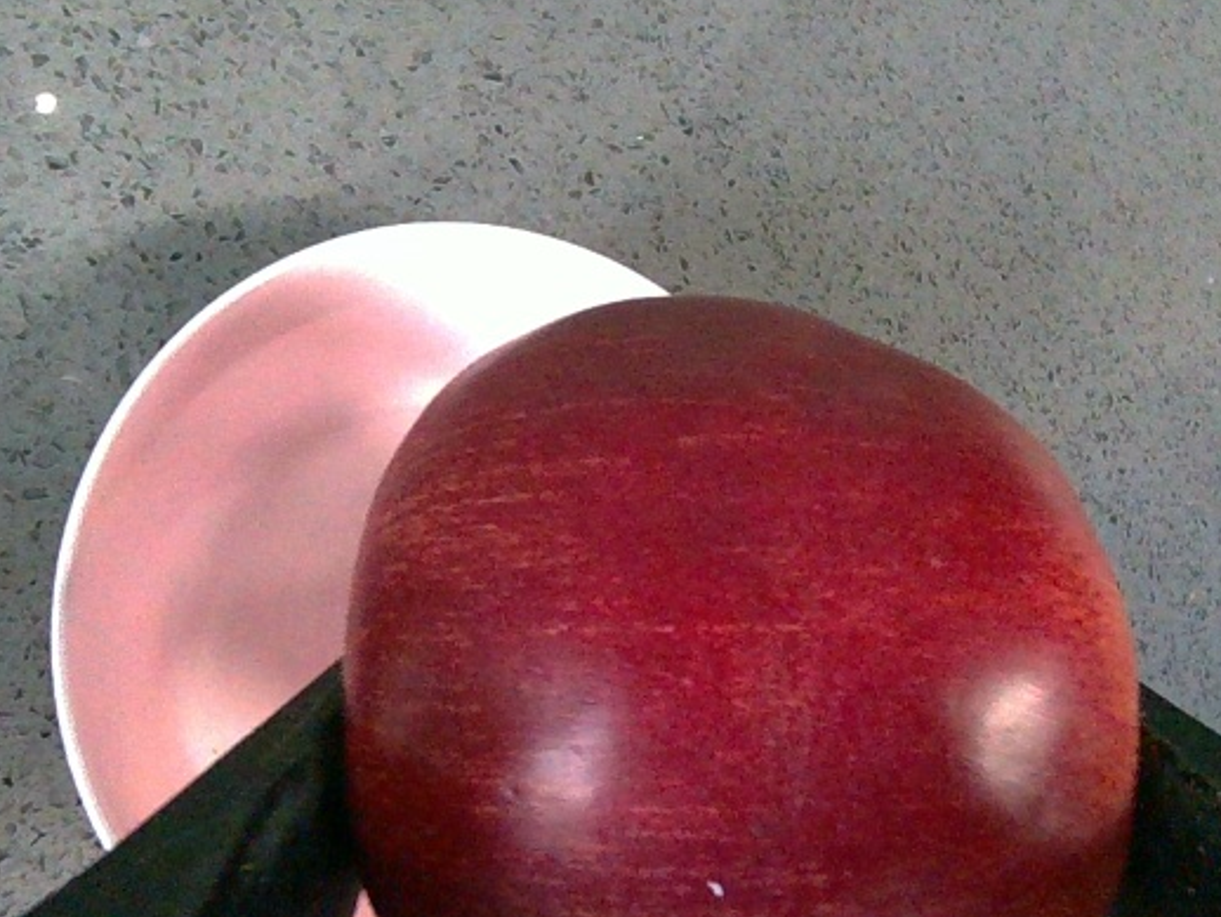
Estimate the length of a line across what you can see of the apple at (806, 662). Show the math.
Real span ≈ 6.8 cm
Edges: (345, 662), (1134, 662)
Span in pixels = 1134 − 345 = 789 px
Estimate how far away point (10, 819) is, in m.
0.138
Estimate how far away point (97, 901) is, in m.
0.064
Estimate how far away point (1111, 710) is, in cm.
7.7
